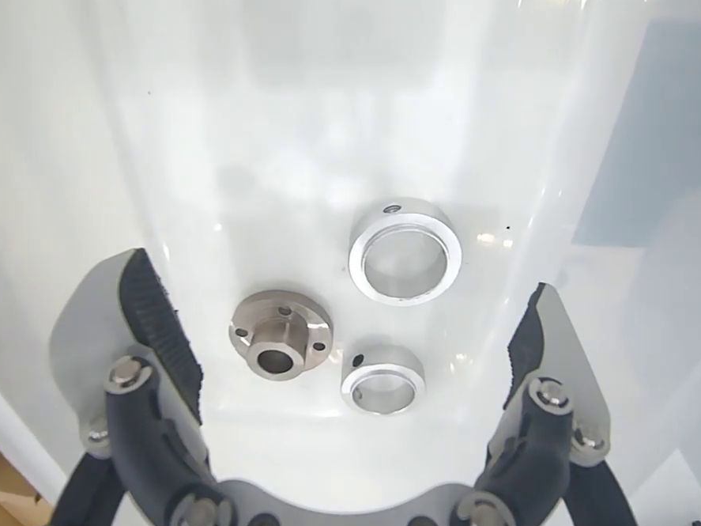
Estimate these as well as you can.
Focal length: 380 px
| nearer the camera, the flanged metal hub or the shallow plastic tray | The shallow plastic tray. |
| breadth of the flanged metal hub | 4.6 cm. |
